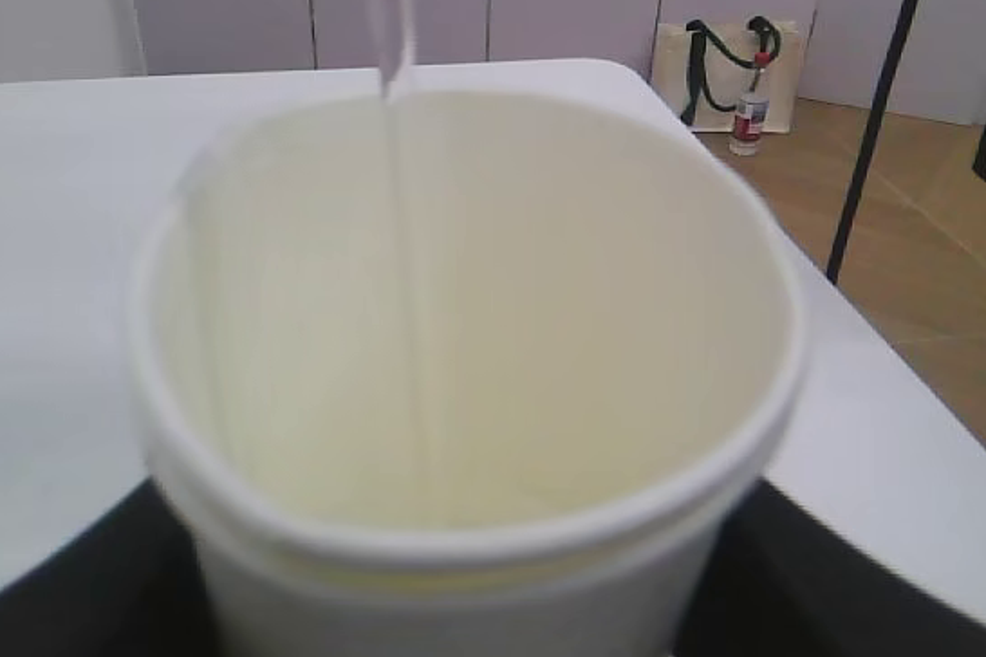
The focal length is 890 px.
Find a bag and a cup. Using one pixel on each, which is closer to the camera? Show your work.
Bag: at (703, 65), depth ≈ 217.7 cm
Cup: at (455, 242), depth ≈ 12.3 cm
Comparison: 12.3 < 217.7
Closer to the camera: cup
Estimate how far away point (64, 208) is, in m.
0.351
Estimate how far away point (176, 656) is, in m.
0.091
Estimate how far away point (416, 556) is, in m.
0.064
